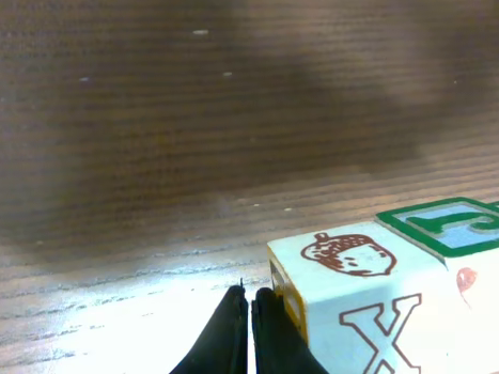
The whitish block seen at <496, 249> within 8 centimeters of the fingers' ends? Answer: yes
